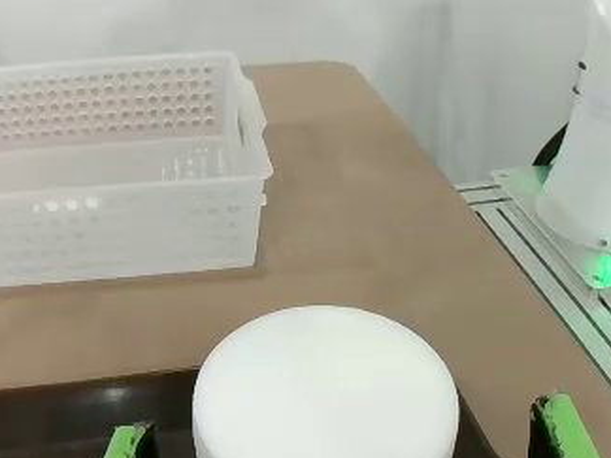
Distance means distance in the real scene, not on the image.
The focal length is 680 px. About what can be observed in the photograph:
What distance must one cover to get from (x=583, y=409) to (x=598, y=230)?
1.370 ft

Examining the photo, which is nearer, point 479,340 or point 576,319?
point 479,340

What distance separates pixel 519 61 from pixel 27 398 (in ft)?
5.427

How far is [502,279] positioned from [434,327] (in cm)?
7.1

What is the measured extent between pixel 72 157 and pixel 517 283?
359 millimetres

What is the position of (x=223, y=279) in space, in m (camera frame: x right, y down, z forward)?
(-0.051, 0.032, 0.425)

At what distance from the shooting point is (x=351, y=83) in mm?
686

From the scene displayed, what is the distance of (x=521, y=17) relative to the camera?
164.1 centimetres

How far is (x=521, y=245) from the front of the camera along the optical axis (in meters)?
0.739

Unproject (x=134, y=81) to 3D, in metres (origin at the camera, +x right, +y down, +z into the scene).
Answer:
(-0.143, -0.124, 0.554)

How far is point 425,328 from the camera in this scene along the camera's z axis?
1.306 feet

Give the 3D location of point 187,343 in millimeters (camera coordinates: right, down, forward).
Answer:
(-66, 65, 377)

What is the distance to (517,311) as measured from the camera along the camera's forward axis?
1.364 feet

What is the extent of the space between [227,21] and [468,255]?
110.5cm

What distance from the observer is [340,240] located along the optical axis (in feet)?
1.527

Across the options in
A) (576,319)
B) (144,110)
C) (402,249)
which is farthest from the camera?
(576,319)

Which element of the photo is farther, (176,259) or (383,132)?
(383,132)

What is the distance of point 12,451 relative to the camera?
0.988 feet

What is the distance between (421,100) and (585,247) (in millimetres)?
1029

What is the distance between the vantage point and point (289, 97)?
649 mm

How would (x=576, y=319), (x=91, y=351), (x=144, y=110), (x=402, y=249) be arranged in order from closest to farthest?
(x=91, y=351) < (x=402, y=249) < (x=144, y=110) < (x=576, y=319)

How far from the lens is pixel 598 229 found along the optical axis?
71.8 centimetres

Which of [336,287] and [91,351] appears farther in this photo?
[336,287]
